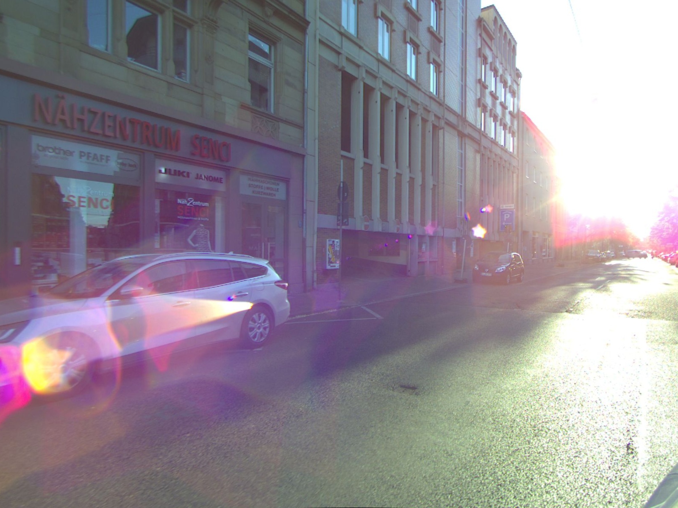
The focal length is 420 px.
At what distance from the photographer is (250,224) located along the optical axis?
15.2m

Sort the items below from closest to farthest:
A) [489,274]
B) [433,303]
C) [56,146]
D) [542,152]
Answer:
[56,146], [433,303], [489,274], [542,152]

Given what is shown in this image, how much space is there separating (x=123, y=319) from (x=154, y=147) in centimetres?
611

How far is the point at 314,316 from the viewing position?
9.55m

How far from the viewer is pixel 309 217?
1426cm

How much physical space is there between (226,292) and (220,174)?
20.8ft

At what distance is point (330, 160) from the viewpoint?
15.2 metres

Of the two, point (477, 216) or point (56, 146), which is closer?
point (56, 146)

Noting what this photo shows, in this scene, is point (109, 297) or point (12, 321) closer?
point (12, 321)

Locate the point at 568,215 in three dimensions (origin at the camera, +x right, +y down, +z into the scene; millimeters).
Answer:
(29300, -4747, 52384)

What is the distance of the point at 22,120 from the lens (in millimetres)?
7896

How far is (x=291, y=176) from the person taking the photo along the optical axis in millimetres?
13473

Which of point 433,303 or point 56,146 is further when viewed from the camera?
point 433,303

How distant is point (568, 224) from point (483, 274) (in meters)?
45.2

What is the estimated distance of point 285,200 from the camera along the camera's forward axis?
13.4 m

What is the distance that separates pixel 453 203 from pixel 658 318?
16.5m

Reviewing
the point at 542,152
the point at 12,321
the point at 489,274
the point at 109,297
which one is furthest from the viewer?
the point at 542,152

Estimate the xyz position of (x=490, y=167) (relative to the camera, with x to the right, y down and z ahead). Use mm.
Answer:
(11156, -6126, 30326)

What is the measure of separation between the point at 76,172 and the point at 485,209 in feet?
85.1

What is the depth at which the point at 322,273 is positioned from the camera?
48.9ft

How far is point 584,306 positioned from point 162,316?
32.8ft

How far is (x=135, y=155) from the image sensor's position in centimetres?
973

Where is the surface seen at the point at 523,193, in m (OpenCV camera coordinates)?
(16.53, -5.25, 36.99)
